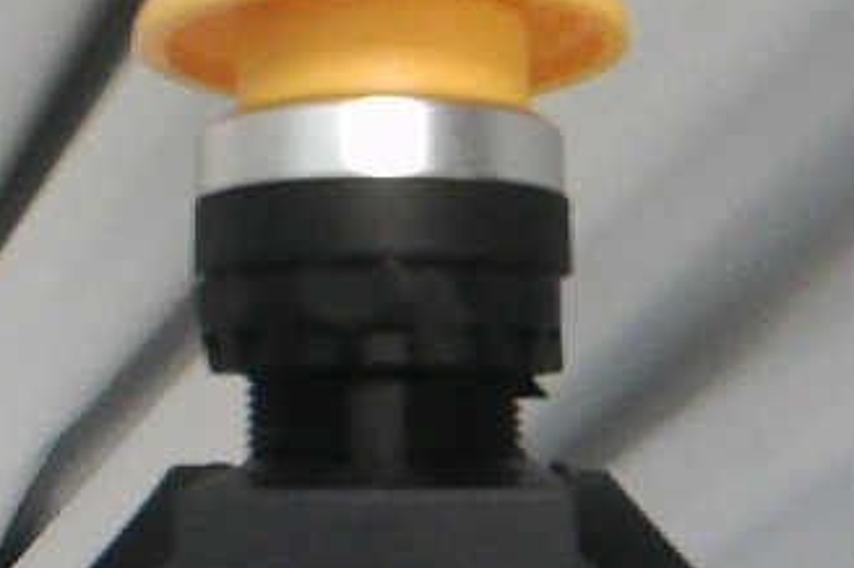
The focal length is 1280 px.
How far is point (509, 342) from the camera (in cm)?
9.8
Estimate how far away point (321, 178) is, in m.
0.096
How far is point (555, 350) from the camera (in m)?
0.102
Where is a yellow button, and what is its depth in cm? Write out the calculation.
Position in the image: (464, 14)
Opposite edges: (136, 18), (625, 13)
Apparent size = sqrt((625 - 136)**2 + (18 - 13)**2) = 489 px
Physical size ~ 4.0 cm
Depth = focal length * physical size / apparent size = 1280 * 4.0 / 489 = 10.5 cm
